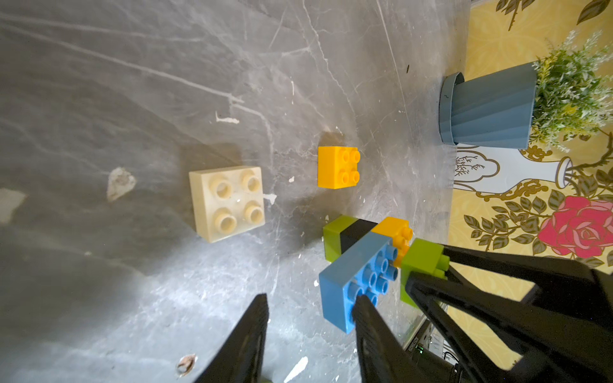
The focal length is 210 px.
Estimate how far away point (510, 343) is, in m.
0.13
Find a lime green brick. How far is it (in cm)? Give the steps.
Location: (333, 229)
Opposite edges: (325, 255), (344, 215)
Apparent size = sqrt((344 - 325)^2 + (255 - 215)^2) = 44 px
Actual size ≈ 3.9 cm
Depth = focal length * actual size / apparent size = 210 * 3.9 / 44 = 18.6 cm
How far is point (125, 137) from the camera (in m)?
0.09
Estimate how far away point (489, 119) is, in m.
0.36
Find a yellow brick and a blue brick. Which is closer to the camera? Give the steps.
Yellow brick: at (337, 158), depth ≈ 16.7 cm
Blue brick: at (362, 272), depth ≈ 13.3 cm
Comparison: 13.3 < 16.7
Closer to the camera: blue brick
